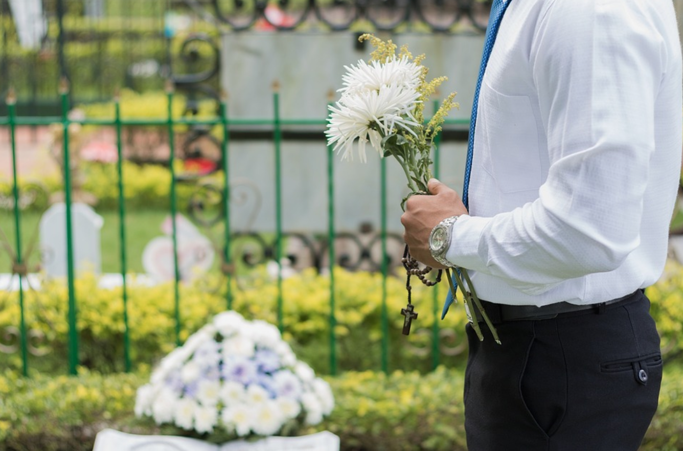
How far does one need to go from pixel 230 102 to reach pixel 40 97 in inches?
359

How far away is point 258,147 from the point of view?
4641mm

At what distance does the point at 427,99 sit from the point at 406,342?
2334mm

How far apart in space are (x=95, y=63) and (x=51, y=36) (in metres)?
1.17

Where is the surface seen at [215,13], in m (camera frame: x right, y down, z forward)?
(-0.63, -1.07, 4.50)

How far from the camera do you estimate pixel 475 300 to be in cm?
147

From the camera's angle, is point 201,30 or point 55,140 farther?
point 201,30

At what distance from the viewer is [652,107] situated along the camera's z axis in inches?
48.1

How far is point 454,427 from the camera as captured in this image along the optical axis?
9.81ft

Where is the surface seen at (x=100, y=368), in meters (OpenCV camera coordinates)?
(-1.01, 0.60, 3.74)

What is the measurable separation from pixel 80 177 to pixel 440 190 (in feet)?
19.4

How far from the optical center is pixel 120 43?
52.5 feet

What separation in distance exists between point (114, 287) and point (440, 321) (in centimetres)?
145

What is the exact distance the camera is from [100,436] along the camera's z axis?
2662mm

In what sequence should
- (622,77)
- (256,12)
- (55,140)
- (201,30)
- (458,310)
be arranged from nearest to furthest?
1. (622,77)
2. (458,310)
3. (256,12)
4. (55,140)
5. (201,30)

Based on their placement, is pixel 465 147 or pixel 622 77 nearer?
pixel 622 77

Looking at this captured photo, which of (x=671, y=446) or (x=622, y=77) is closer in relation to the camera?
(x=622, y=77)

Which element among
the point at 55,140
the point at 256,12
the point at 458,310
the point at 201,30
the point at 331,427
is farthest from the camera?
the point at 201,30

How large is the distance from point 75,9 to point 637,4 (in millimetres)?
14791

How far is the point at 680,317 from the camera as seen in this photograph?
3.59 m

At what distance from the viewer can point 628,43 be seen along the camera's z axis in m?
1.20

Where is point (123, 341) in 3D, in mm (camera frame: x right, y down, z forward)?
(-907, 485, 3725)

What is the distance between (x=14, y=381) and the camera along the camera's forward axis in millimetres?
3314
